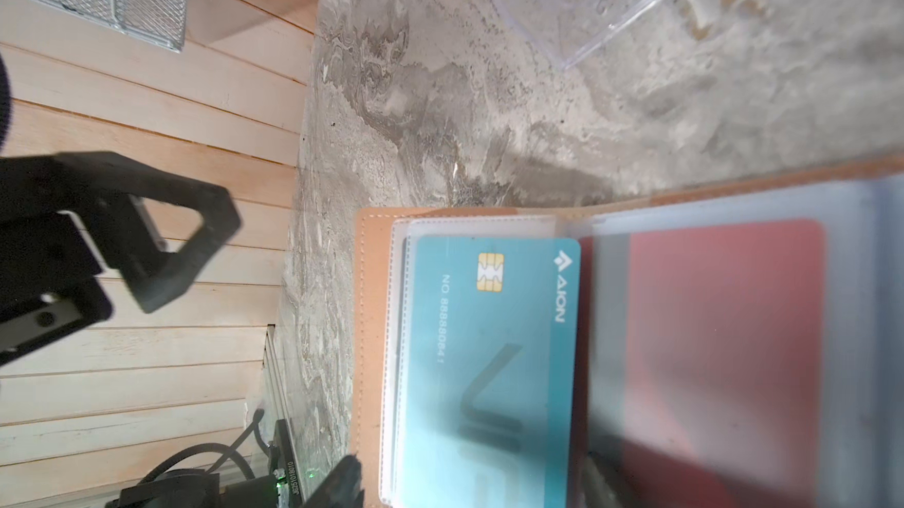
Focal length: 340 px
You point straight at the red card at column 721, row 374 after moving 2.1 inches right and 1.5 inches up.
